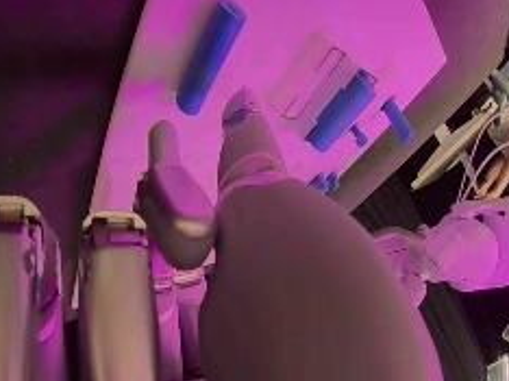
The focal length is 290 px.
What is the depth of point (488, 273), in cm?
32.8
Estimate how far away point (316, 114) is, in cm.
21.4
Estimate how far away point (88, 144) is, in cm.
14.8
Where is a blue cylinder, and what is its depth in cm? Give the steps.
Location: (225, 22)
Endpoints: (183, 109), (234, 6)
Span in pixels = sqrt((234 - 183)^2 + (109 - 6)^2) = 115 px
Actual span ≈ 4.7 cm
Depth = focal length * actual span / span in pixels = 290 * 4.7 / 115 = 11.9 cm
